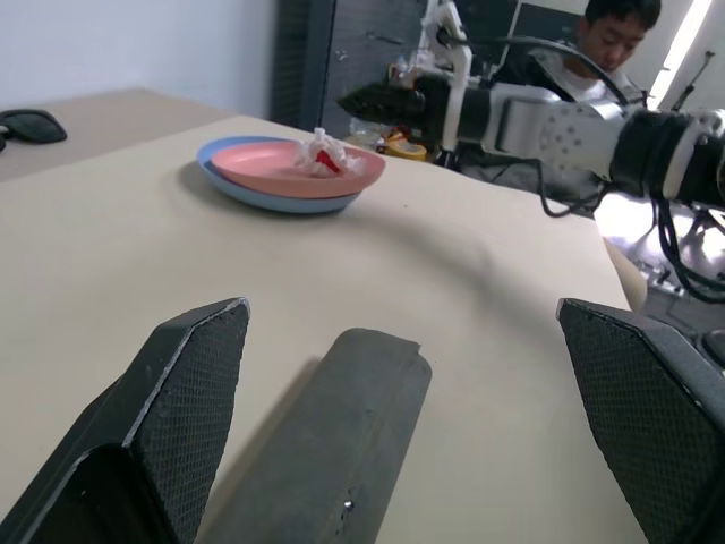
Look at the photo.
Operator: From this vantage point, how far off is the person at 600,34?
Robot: 99.4 centimetres
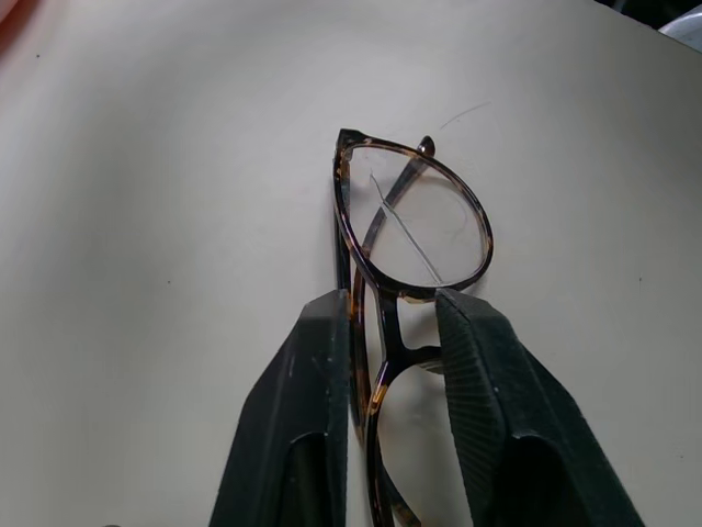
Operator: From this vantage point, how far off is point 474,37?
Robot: 15.1 centimetres
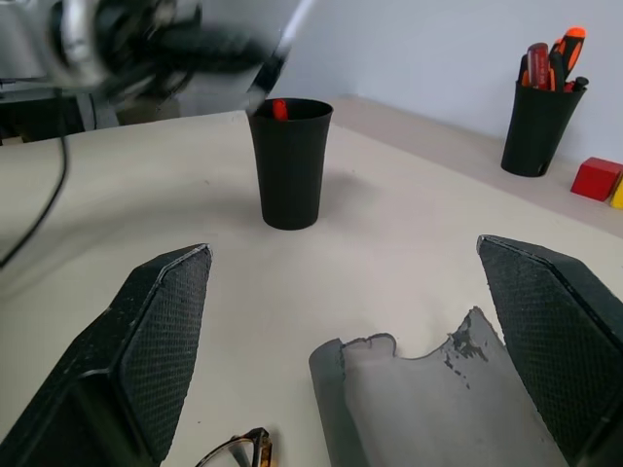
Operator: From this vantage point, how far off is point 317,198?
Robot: 39.7 centimetres
